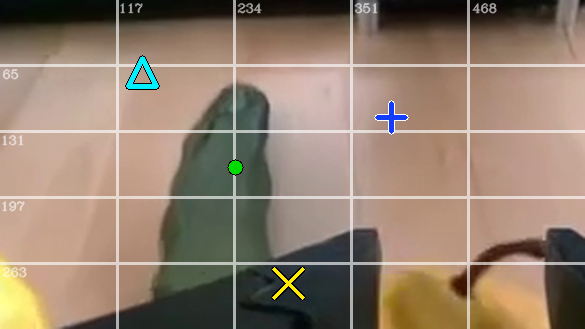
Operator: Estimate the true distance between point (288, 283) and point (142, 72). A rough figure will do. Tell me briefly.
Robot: The estimated distance from point (142, 72) to point (288, 283) is 11 inches.
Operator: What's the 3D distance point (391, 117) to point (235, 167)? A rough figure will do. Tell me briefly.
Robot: The distance from point (391, 117) to point (235, 167) is 4 inches.
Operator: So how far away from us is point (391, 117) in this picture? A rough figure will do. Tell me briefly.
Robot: Measured from the camera, point (391, 117) is 12 inches away.
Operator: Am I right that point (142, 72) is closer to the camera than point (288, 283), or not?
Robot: no
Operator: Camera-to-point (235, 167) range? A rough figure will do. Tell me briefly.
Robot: The distance from the camera to point (235, 167) is 9 inches.
